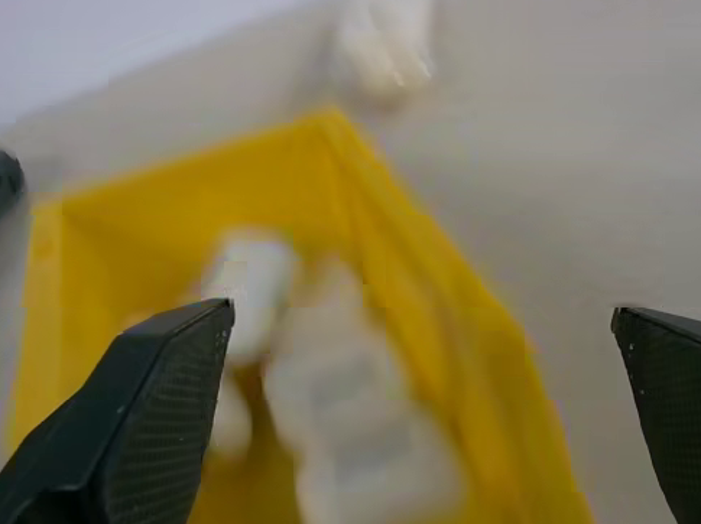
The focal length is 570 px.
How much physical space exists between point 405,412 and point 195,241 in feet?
0.379

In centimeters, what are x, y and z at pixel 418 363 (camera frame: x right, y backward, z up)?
(2.2, -18.6, -3.4)

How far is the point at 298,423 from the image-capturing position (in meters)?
0.186

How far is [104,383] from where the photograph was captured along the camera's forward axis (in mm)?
67

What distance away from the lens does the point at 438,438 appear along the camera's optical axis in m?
0.160

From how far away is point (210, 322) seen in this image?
9.1 centimetres

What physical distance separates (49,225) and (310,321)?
0.318 feet

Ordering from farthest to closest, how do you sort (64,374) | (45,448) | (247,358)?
(247,358)
(64,374)
(45,448)

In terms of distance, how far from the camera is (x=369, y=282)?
228 millimetres

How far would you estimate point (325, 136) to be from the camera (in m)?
0.223

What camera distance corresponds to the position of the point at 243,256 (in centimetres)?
23.2

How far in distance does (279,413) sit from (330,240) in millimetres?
83

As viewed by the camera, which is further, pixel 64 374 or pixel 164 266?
pixel 164 266

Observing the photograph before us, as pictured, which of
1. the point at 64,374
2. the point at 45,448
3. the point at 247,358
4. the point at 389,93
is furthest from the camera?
the point at 389,93

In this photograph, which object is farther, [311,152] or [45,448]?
[311,152]

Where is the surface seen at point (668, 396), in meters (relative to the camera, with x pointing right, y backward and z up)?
(0.046, -0.079, -0.020)

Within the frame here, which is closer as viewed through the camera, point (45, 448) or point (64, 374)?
point (45, 448)

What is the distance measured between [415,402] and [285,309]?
7.2cm

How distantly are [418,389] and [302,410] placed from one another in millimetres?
39

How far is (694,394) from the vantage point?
72 mm

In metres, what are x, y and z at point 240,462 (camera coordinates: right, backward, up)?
(-0.038, -0.198, -0.070)

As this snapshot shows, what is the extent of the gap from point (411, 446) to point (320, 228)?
4.43 inches

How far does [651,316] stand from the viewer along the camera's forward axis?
0.280 ft
